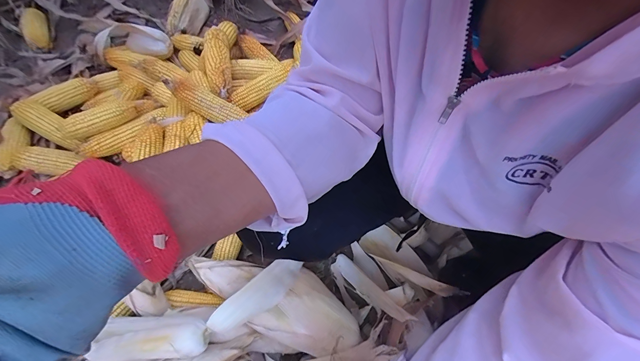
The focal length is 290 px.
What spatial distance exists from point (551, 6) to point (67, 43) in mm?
1231

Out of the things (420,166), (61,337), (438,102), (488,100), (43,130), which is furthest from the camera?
(43,130)

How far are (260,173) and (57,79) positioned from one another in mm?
1081

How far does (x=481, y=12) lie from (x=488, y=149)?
102 mm

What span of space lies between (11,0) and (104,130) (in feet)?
2.776

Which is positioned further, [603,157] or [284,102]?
[284,102]

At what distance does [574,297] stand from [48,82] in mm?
1269

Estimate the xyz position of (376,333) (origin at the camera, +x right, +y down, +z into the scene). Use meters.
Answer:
(0.103, 0.279, 0.536)

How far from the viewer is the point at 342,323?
0.538 m

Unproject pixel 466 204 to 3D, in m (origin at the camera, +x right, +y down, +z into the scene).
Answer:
(0.144, 0.024, 0.289)

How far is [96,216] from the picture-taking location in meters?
0.137

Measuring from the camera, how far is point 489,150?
9.41 inches

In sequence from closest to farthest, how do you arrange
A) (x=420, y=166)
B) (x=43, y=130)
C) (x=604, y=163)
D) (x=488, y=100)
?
(x=604, y=163), (x=488, y=100), (x=420, y=166), (x=43, y=130)

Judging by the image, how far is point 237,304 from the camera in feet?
1.623

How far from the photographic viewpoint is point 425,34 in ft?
0.725

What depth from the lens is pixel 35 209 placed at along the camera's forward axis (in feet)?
0.410

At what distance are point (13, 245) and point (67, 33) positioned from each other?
1.170 metres

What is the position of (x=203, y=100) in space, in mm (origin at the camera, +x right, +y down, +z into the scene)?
(-247, -169, 618)

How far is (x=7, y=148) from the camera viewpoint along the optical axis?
26.51 inches

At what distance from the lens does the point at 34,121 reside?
2.383 ft

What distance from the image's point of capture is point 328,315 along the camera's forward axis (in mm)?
536

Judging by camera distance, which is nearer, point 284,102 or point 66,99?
point 284,102
